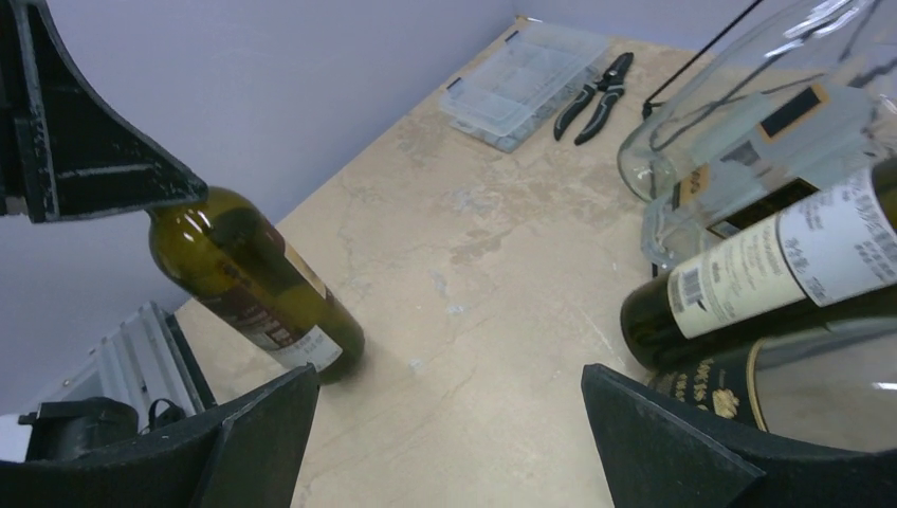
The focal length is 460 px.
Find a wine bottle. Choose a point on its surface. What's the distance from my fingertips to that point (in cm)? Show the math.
Where the fingertips would meet: pixel (449, 373), depth ≈ 14.6 cm
Wine bottle: pixel (222, 253), depth ≈ 30.5 cm
Forward = object depth − fingertip depth = 30.5 − 14.6 = 15.9 cm
Right of the fingertips ≈ -15.4 cm
Down from the fingertips ≈ -4.0 cm
Straight-line distance = √(forward² + right² + down²) = √(15.9² + (-15.4)² + (-4.0)²) = 22.5 cm
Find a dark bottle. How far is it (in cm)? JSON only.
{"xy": [802, 385], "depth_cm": 20.7}
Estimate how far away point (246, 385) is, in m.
0.50
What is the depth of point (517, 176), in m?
0.55
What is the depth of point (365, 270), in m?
0.54
